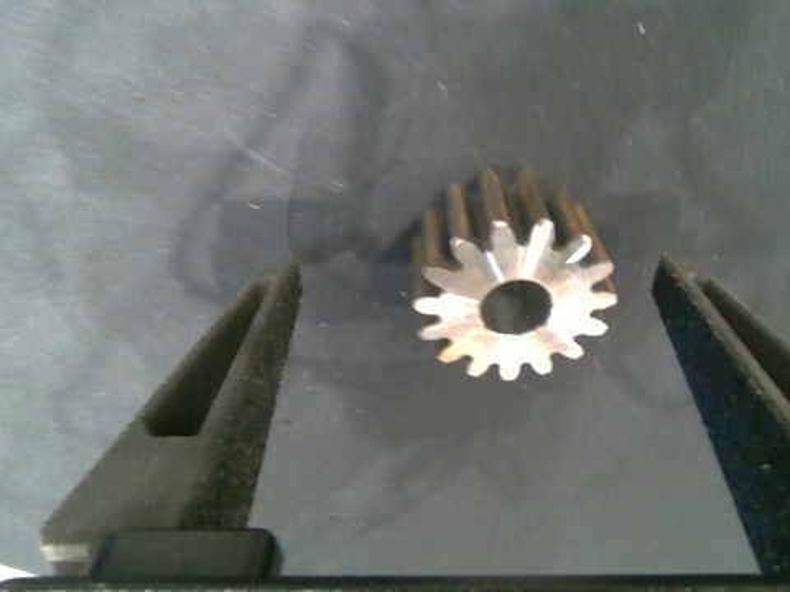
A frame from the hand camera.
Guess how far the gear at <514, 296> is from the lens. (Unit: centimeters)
Roughly 11.5 centimeters

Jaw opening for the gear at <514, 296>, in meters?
Roughly 0.040 meters

